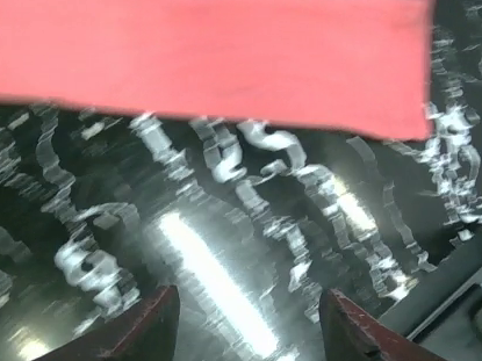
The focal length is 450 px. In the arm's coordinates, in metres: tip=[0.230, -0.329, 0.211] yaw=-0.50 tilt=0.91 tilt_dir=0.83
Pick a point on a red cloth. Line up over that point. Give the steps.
Red cloth: at (308, 43)
Spot straight below the gripper: (174, 272)
Offset right in the image ≈ 0.104 m
Offset up in the image ≈ 0.185 m
Image right, in the arm's axes = (cos(yaw), sin(yaw)) = (cos(-0.50), sin(-0.50)) = (0.878, -0.479)
Image up, in the arm's axes = (-sin(yaw), cos(yaw)) = (0.479, 0.878)
Move = offset right · image right + offset up · image up = 0.104 · (0.878, -0.479) + 0.185 · (0.479, 0.878) = (0.180, 0.113) m
New position = tip + move = (0.230, -0.329) + (0.180, 0.113) = (0.410, -0.216) m
Length of the move = √(0.180² + 0.113²) = 0.213 m
Lined up before the move (within 0.02 m)? 0.213 ≥ 0.02, so no
